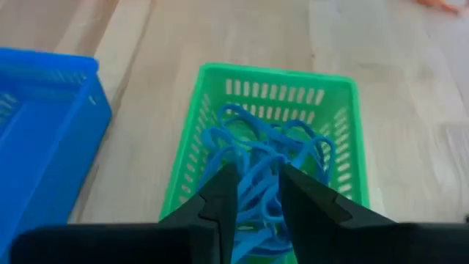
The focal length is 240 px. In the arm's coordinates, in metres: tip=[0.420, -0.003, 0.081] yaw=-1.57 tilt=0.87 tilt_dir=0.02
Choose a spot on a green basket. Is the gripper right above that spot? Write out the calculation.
Green basket: at (283, 95)
Spot straight below the gripper: (253, 199)
Gap right in the image ≈ 0.026 m
Gap up in the image ≈ 0.079 m
Image right, in the arm's axes = (cos(yaw), sin(yaw)) = (cos(-1.57), sin(-1.57)) = (0.001, -1.000)
Image up, in the arm's axes = (-sin(yaw), cos(yaw)) = (1.000, 0.001)
Move = gap right * image right + gap up * image up = 0.026 * (0.001, -1.000) + 0.079 * (1.000, 0.001) = (0.079, -0.026) m
New position = tip + move = (0.420, -0.003) + (0.079, -0.026) = (0.499, -0.029) m
Distance to move = sqrt(0.079^2 + (-0.026)^2) = 0.083 m
Lined up (within 0.02 m)? 0.083 >= 0.02, so no
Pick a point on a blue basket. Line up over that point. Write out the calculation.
Blue basket: at (54, 105)
Spot straight below the gripper: (253, 199)
Gap right in the image ≈ -0.183 m
Gap up in the image ≈ 0.093 m
Image right, in the arm's axes = (cos(yaw), sin(yaw)) = (cos(-1.57), sin(-1.57)) = (0.001, -1.000)
Image up, in the arm's axes = (-sin(yaw), cos(yaw)) = (1.000, 0.001)
Move = gap right * image right + gap up * image up = -0.183 * (0.001, -1.000) + 0.093 * (1.000, 0.001) = (0.093, 0.183) m
New position = tip + move = (0.420, -0.003) + (0.093, 0.183) = (0.513, 0.180) m
Distance to move = sqrt(0.093^2 + 0.183^2) = 0.205 m
Already lined up (within 0.02 m)? 0.205 >= 0.02, so no
